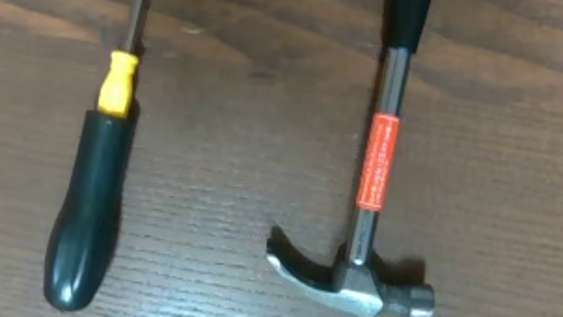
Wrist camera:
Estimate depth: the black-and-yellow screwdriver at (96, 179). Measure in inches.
About 8.8 inches.

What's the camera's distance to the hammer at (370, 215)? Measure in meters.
About 0.228 meters.

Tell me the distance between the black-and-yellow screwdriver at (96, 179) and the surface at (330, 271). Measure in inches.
About 3.8 inches.

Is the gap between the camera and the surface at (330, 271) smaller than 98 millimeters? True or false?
False.

